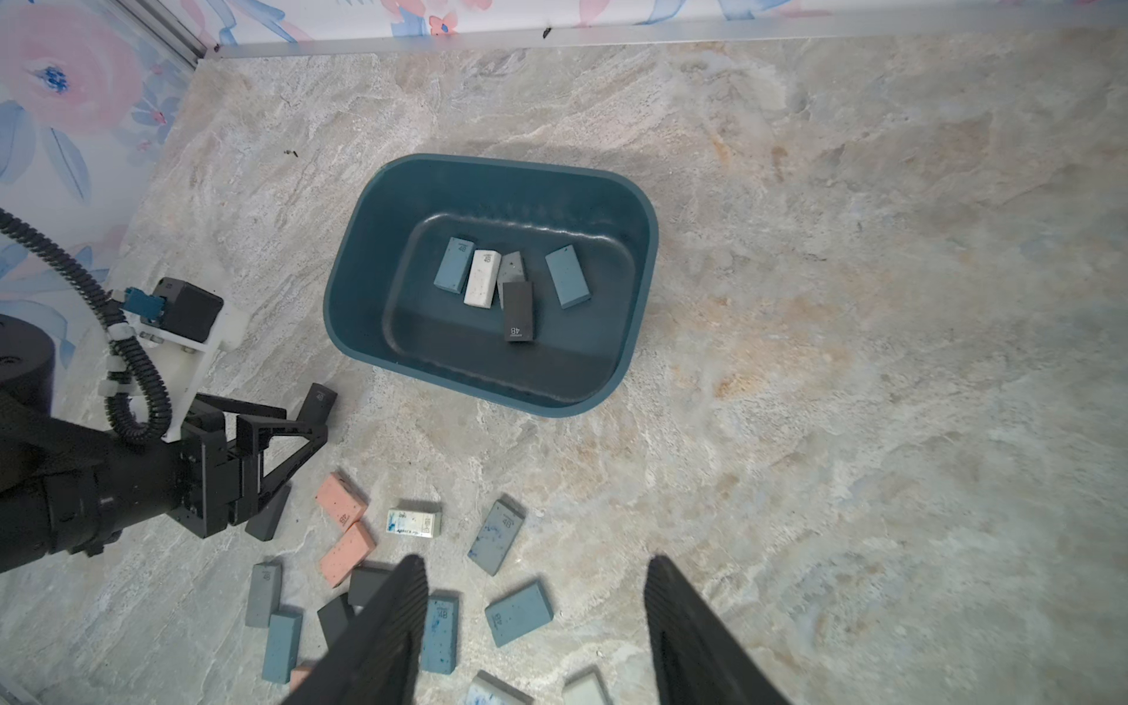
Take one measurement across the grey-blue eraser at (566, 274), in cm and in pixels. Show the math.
Actual size ≈ 4.7 cm
Edges: (557, 249), (577, 304)
Size in pixels = √((577 - 557)² + (304 - 249)²) = 59 px
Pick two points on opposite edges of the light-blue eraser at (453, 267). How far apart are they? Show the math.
Actual size ≈ 4.5 cm
Edges: (446, 290), (463, 239)
Size in pixels = √((463 - 446)² + (290 - 239)²) = 54 px
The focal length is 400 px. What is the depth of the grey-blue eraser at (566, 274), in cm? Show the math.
Depth = focal length × actual size / size in pixels = 400 × 4.7 / 59 = 31.9 cm
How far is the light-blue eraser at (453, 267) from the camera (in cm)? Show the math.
Depth = focal length × actual size / size in pixels = 400 × 4.5 / 54 = 33.3 cm
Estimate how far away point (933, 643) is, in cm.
22.8
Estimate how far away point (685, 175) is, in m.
0.329
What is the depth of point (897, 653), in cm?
23.1
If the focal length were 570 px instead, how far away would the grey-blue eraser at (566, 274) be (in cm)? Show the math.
Depth = focal length × actual size / size in pixels = 570 × 4.7 / 59 = 45.4 cm
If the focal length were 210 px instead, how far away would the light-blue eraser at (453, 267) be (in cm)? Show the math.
Depth = focal length × actual size / size in pixels = 210 × 4.5 / 54 = 17.5 cm
